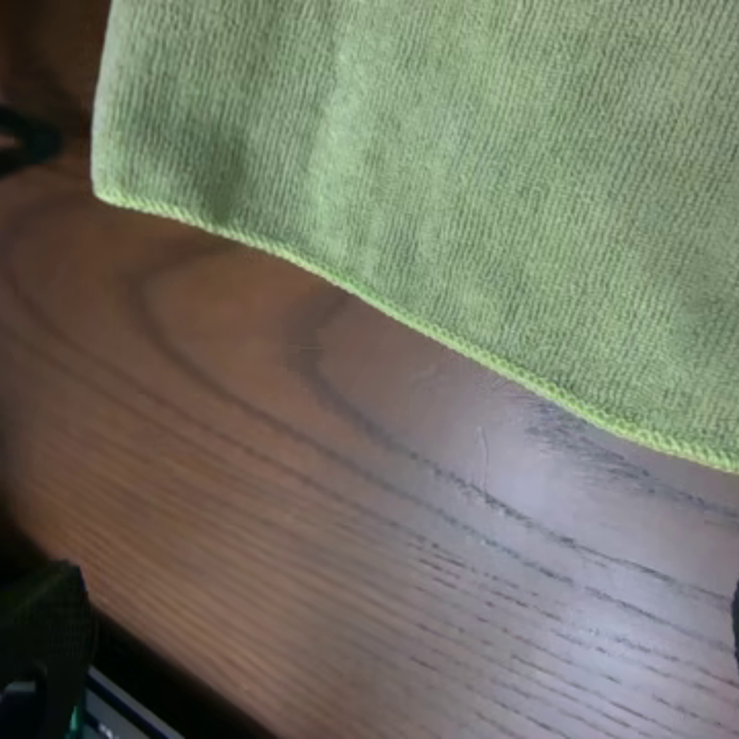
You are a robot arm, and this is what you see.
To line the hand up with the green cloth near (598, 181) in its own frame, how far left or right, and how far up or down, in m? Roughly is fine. 0.05 m right and 0.04 m up
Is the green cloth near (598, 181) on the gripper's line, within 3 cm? no
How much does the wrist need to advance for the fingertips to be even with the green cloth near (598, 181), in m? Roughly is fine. approximately 0.10 m
